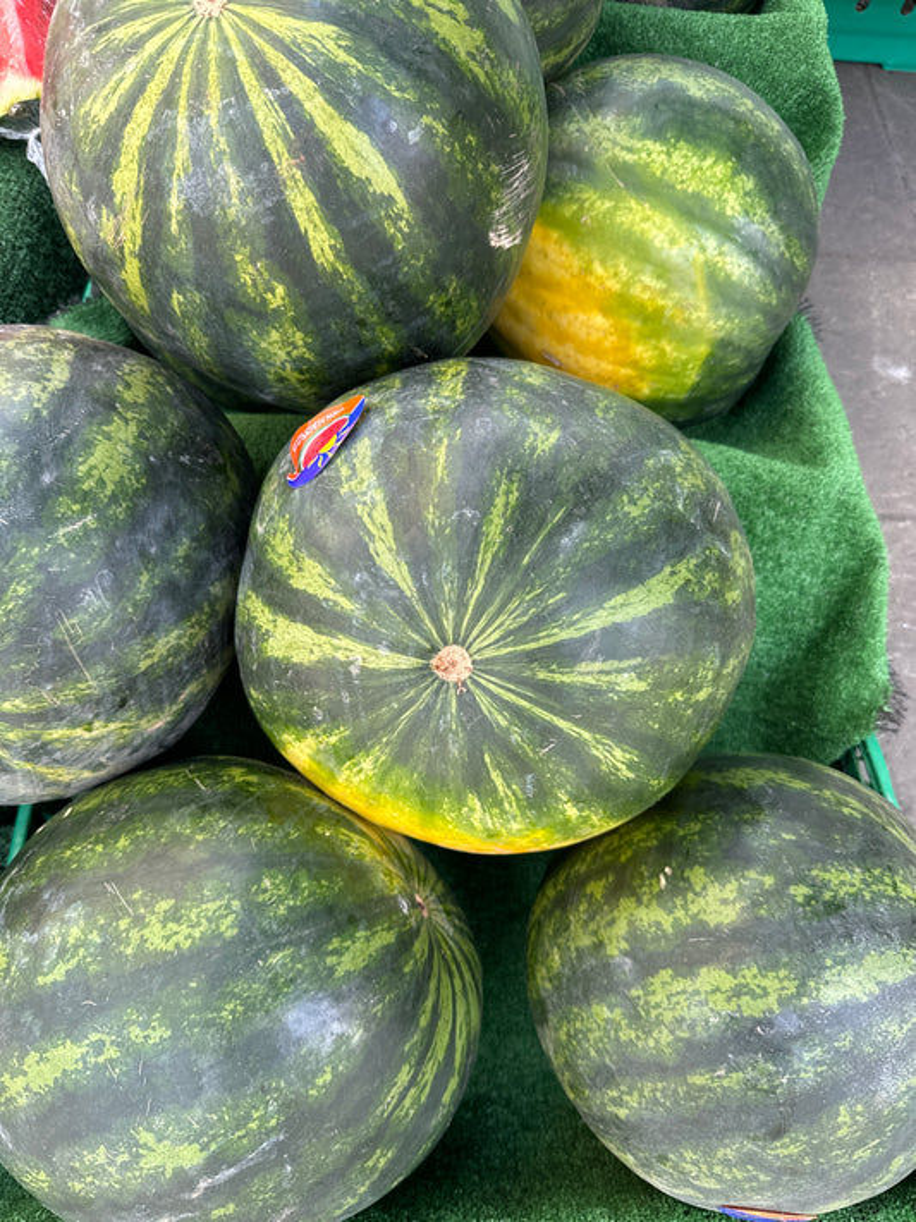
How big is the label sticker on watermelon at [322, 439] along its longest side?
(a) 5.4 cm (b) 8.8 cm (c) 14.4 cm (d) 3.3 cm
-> a
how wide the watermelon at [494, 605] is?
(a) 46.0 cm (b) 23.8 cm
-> b
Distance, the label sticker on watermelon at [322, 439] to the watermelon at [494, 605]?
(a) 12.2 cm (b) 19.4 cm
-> a
